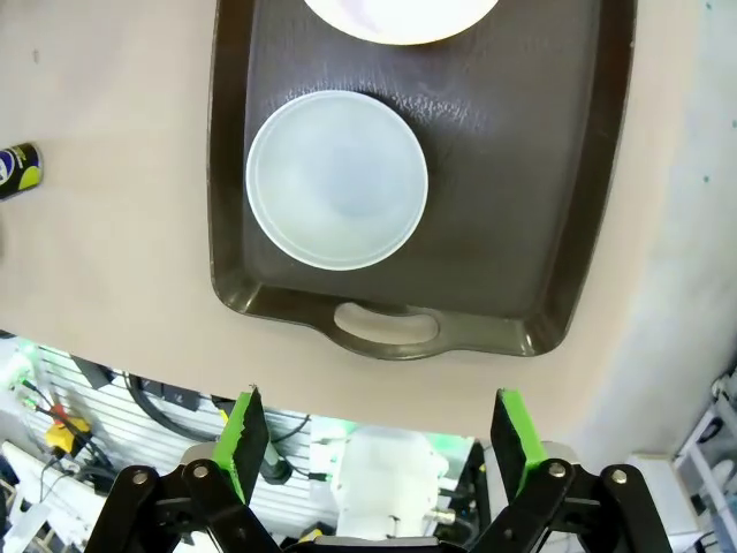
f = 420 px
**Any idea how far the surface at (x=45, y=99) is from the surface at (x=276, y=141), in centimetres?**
27.7 centimetres

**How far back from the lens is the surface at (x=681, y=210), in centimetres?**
114.2 centimetres

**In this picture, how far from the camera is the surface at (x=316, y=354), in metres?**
0.376 metres

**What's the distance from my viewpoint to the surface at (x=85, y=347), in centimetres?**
41.4 centimetres

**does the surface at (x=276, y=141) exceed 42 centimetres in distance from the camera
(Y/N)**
N

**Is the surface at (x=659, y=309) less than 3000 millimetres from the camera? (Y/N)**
Y

